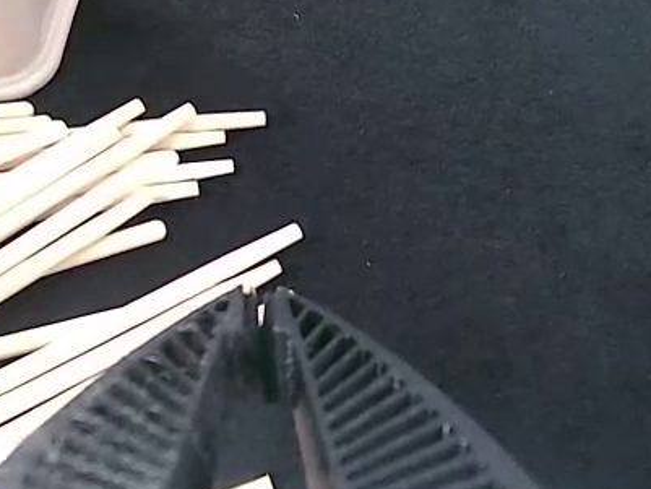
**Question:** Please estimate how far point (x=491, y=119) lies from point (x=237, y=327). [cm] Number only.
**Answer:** 14.0

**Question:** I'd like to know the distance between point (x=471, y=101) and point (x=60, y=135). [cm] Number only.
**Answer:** 12.7

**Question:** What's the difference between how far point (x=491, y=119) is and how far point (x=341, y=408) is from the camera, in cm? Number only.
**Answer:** 13.1

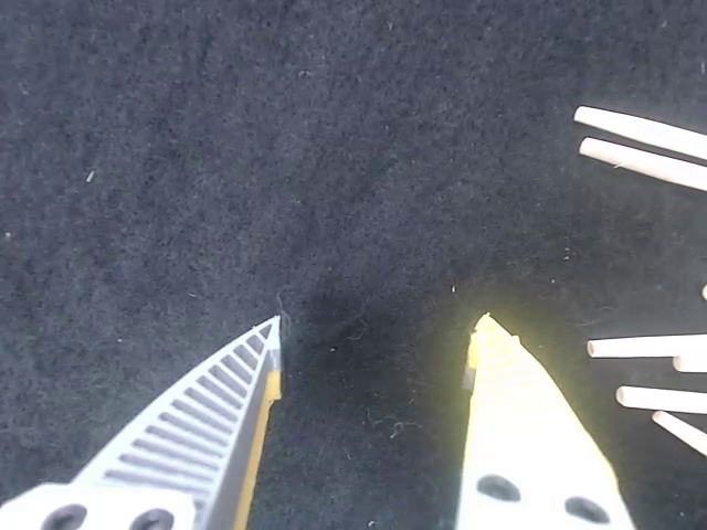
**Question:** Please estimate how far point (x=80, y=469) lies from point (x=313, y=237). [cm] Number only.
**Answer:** 8.9

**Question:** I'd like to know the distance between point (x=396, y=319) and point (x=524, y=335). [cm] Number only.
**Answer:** 3.5

